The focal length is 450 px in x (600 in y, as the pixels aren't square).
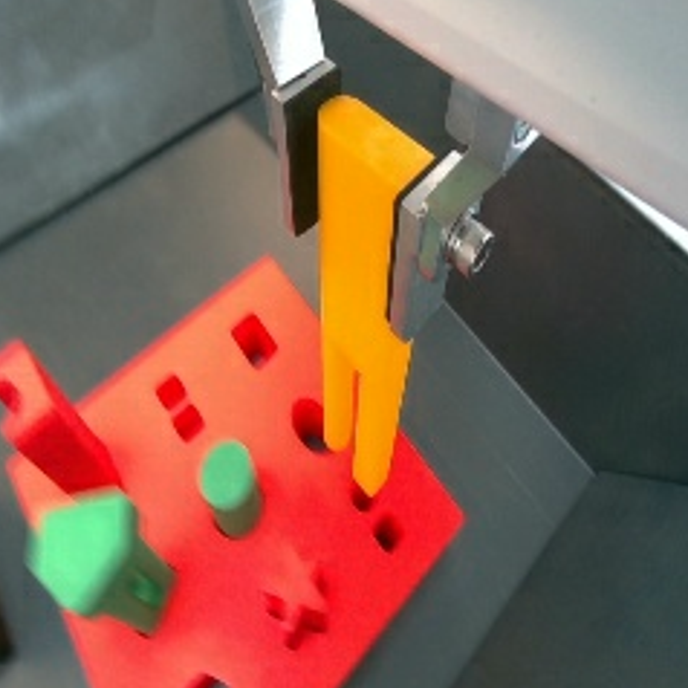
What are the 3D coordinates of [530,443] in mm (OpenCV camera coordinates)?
(164, 66, 397)

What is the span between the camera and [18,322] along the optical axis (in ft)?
1.375

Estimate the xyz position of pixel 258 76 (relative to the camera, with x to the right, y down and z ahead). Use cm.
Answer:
(-10.7, -25.2, 56.2)

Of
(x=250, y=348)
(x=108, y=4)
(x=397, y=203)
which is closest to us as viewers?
(x=397, y=203)

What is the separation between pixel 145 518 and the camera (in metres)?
0.306

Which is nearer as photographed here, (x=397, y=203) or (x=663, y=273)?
(x=397, y=203)

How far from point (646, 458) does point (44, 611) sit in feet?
1.516

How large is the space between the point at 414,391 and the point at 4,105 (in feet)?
1.500

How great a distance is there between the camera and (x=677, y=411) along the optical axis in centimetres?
32.1

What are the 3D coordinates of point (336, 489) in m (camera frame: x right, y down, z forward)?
(-0.005, 0.078, 0.320)

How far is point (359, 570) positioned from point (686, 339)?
0.810ft

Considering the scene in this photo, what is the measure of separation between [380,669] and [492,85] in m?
0.323

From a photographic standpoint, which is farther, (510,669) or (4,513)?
(4,513)

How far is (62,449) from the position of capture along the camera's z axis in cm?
24.5

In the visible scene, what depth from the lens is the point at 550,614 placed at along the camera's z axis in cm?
31.4

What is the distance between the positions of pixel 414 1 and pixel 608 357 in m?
0.332

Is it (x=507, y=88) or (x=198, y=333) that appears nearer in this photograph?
(x=507, y=88)

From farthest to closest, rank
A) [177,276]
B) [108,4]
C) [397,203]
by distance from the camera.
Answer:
[108,4] → [177,276] → [397,203]

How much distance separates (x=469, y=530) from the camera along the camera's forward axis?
364mm

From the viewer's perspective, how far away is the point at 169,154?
51.6cm

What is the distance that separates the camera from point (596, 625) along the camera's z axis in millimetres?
291

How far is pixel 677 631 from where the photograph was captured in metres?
0.266

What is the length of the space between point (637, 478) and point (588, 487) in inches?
1.44
